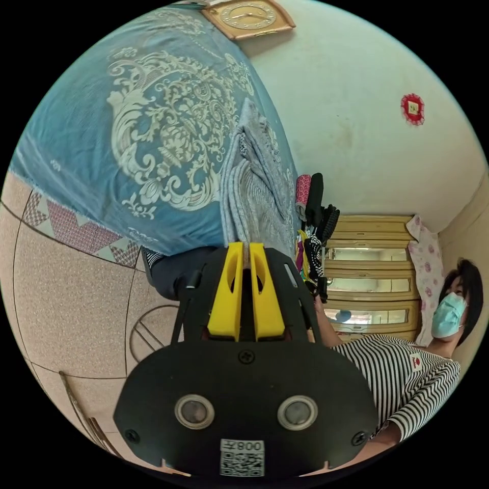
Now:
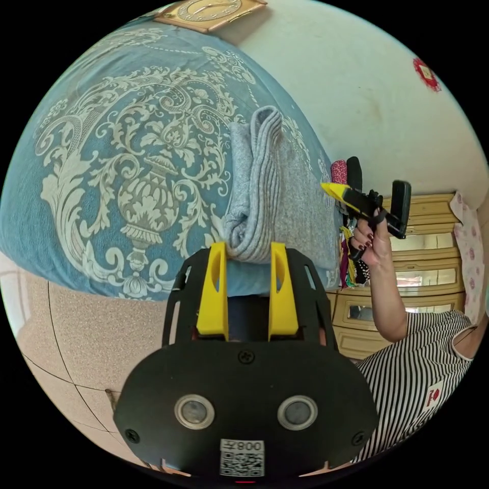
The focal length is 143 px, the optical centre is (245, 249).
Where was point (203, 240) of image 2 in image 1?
[204, 180]
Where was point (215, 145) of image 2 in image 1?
[219, 129]
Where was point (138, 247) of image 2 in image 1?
[166, 162]
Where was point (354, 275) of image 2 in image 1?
[307, 271]
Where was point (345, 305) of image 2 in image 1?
hidden
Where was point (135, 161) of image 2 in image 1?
[175, 116]
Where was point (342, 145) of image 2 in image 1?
[310, 162]
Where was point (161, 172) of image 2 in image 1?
[188, 130]
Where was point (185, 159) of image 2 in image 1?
[202, 129]
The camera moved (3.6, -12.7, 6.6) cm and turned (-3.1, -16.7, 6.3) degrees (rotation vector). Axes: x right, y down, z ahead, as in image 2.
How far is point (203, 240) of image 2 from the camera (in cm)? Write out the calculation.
Match in image 1: (204, 180)
Lens distortion: too large to triangulate
Estimated depth ≈ 18.9 cm
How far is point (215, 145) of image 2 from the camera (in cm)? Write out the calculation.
Match in image 1: (219, 129)
Lens distortion: too large to triangulate
Estimated depth ≈ 21.3 cm
